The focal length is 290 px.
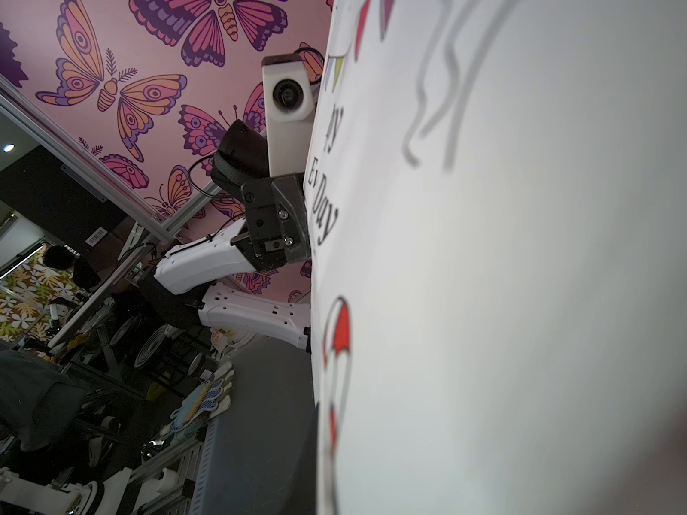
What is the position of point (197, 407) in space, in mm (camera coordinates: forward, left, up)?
(770, 395, -377)

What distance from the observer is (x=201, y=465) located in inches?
26.73

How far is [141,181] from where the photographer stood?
0.650 meters

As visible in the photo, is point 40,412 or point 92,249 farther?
point 40,412

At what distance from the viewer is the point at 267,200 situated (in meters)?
0.230

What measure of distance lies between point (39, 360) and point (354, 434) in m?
2.982

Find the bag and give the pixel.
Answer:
[508,267]

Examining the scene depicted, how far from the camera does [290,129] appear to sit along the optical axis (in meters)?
0.221

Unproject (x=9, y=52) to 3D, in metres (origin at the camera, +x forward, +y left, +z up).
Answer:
(0.502, 0.615, 0.352)

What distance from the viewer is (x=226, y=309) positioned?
18.92 inches

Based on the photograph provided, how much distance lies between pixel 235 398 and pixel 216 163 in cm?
66.5

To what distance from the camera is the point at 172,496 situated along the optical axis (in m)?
0.644

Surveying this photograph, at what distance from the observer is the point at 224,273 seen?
0.394 meters

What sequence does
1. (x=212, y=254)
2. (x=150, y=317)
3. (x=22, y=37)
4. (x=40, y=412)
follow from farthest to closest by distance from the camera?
(x=40, y=412), (x=22, y=37), (x=150, y=317), (x=212, y=254)

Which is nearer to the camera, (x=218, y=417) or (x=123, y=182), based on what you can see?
(x=123, y=182)

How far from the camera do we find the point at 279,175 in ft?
0.798

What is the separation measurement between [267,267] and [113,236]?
2.184ft

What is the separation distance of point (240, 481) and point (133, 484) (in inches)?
17.11
